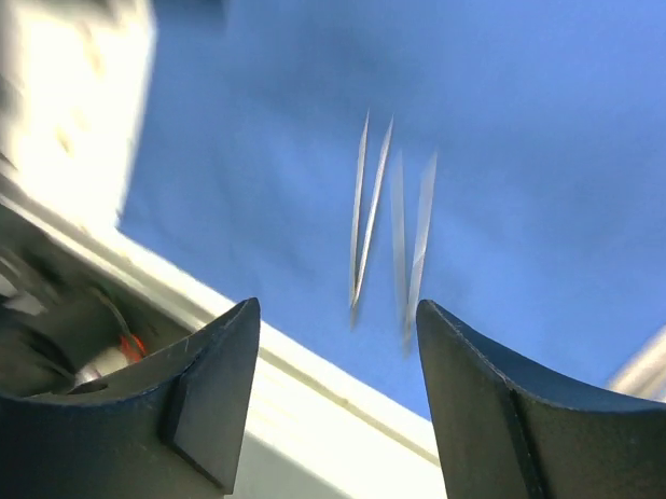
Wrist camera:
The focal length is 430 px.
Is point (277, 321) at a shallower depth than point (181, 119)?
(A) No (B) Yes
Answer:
(A)
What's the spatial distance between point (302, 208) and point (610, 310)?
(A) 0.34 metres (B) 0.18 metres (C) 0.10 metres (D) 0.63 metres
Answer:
(B)
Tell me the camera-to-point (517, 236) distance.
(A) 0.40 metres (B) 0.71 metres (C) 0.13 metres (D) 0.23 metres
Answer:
(D)
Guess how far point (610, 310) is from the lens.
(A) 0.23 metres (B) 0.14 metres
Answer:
(A)
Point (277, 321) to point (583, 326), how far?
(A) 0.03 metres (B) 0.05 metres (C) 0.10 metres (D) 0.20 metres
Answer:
(D)
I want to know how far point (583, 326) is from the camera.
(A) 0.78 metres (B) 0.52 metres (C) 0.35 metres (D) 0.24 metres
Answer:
(D)
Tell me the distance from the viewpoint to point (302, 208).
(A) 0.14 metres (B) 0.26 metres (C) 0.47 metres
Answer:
(B)
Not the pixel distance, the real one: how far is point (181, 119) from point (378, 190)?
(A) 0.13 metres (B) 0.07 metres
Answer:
(A)
